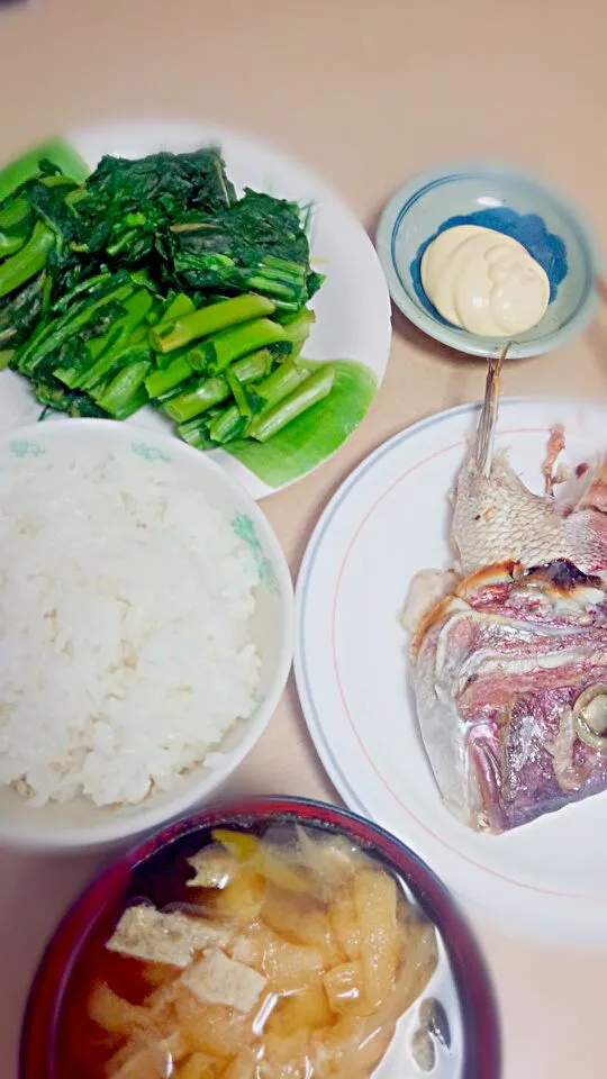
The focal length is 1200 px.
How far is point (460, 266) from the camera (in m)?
0.505
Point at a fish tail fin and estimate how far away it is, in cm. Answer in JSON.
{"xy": [489, 415], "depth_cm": 46.7}
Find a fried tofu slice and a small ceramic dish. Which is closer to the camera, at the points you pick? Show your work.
Fried tofu slice: pixel (164, 935), depth ≈ 38.1 cm
Small ceramic dish: pixel (507, 217), depth ≈ 53.1 cm
Comparison: 38.1 < 53.1
Answer: fried tofu slice
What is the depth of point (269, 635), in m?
0.435
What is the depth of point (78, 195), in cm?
47.6
